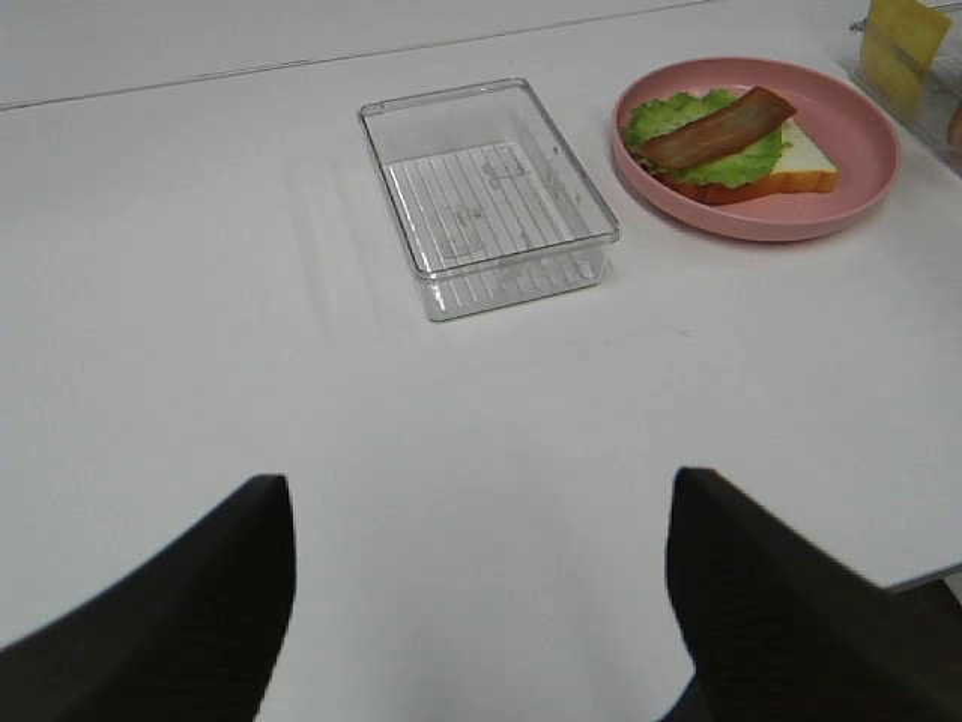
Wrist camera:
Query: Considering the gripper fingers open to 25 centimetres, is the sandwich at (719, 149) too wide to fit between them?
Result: no
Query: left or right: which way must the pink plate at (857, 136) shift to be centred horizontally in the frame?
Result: left
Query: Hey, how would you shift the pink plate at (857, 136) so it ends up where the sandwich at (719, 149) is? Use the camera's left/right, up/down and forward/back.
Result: 11.8 centimetres to the left, 1.9 centimetres down, 3.6 centimetres back
